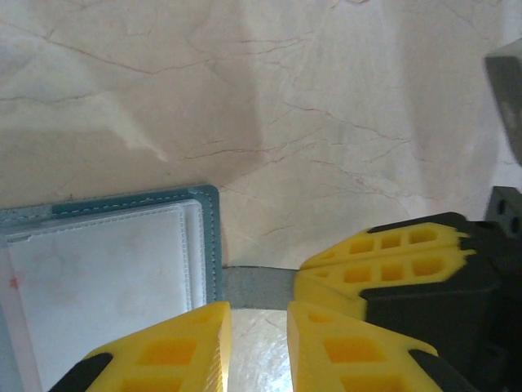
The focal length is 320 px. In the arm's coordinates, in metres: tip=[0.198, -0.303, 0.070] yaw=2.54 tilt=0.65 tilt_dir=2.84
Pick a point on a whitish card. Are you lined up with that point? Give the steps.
Whitish card: pixel (97, 278)
Spot straight below the gripper: (193, 262)
Error right in the image: about -0.035 m
Error up in the image: about 0.005 m (measured in the arm's xy plane; from this camera angle, the point appears below the landing spot)
Image right, in the arm's axes = (cos(yaw), sin(yaw)) = (cos(2.54), sin(2.54)) = (-0.824, 0.566)
Image up, in the arm's axes = (-sin(yaw), cos(yaw)) = (-0.566, -0.824)
Move = error right * image right + error up * image up = -0.035 * (-0.824, 0.566) + 0.005 * (-0.566, -0.824) = (0.026, -0.024) m
New position = tip + move = (0.198, -0.303) + (0.026, -0.024) = (0.224, -0.327) m
Length of the move = sqrt(0.026^2 + (-0.024)^2) = 0.035 m
Lined up (within 0.02 m)? 0.035 >= 0.02, so no
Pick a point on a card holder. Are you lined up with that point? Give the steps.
Card holder: pixel (208, 237)
Spot straight below the gripper: (193, 262)
Error right in the image: about 0.007 m
Error up in the image: about 0.009 m
Image right, in the arm's axes = (cos(yaw), sin(yaw)) = (cos(2.54), sin(2.54)) = (-0.824, 0.566)
Image up, in the arm's axes = (-sin(yaw), cos(yaw)) = (-0.566, -0.824)
Move = error right * image right + error up * image up = 0.007 * (-0.824, 0.566) + 0.009 * (-0.566, -0.824) = (-0.011, -0.003) m
New position = tip + move = (0.198, -0.303) + (-0.011, -0.003) = (0.187, -0.306) m
Length of the move = sqrt((-0.011)^2 + (-0.003)^2) = 0.011 m
Lined up (within 0.02 m)? 0.011 < 0.02, so yes
